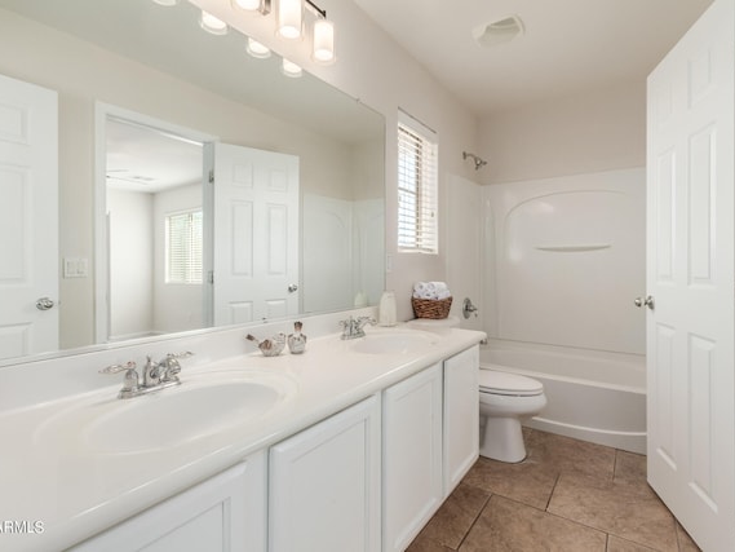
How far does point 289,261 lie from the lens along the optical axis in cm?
156

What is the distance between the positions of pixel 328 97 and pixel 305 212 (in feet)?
1.88

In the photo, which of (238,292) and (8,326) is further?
(238,292)

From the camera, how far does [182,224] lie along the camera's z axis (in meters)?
1.17

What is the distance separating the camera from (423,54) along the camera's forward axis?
235 cm

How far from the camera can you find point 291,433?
79cm

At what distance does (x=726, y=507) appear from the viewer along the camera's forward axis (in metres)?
1.22

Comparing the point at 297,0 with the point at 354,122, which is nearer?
the point at 297,0

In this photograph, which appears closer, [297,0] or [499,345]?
[297,0]

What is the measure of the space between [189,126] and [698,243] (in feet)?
6.23

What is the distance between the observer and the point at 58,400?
2.87ft

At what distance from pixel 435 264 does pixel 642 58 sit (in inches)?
75.3

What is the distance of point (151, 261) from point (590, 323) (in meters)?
3.05

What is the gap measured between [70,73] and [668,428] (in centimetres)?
249

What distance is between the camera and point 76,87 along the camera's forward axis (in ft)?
3.01

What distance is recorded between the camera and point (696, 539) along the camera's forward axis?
4.62 feet

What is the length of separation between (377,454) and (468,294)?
2177 millimetres

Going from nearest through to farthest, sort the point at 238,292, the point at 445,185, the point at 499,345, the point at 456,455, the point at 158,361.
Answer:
the point at 158,361 → the point at 238,292 → the point at 456,455 → the point at 445,185 → the point at 499,345

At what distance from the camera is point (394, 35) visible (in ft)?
7.03

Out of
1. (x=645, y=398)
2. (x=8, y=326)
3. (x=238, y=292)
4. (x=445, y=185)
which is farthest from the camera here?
(x=445, y=185)

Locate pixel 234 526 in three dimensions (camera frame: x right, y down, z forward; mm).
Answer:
(-254, 479, 688)

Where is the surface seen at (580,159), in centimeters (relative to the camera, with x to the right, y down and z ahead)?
(172, -93, 291)

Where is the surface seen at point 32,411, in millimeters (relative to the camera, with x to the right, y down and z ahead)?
(-758, 308, 816)
